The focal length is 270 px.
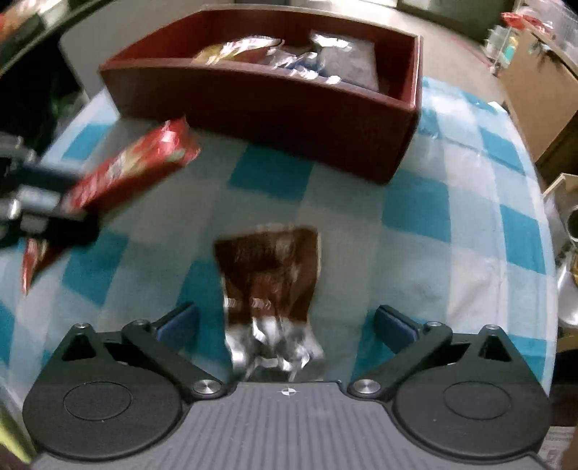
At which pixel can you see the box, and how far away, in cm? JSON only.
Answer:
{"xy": [275, 98], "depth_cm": 15.3}

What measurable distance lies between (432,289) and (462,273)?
2.8 centimetres

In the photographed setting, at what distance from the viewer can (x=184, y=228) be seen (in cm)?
16.9

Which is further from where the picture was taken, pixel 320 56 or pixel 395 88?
pixel 395 88

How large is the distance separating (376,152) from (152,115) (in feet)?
0.67

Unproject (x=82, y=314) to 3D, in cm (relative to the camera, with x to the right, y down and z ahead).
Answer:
(-14.5, 4.8, 14.4)

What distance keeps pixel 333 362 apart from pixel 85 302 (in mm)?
170

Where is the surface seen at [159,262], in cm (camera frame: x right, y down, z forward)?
(-8.4, 1.1, 16.0)

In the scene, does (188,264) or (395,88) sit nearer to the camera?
(188,264)

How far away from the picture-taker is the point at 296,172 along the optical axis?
0.19 meters

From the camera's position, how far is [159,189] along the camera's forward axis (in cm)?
18.3

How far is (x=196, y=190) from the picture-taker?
0.598 ft

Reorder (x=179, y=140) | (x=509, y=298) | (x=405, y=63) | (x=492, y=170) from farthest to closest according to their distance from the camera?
(x=405, y=63), (x=492, y=170), (x=509, y=298), (x=179, y=140)

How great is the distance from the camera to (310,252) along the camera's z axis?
140mm

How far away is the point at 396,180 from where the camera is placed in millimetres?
186

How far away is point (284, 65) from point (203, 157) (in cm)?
10.7

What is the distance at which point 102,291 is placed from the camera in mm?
151

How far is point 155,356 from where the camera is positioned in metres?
0.07
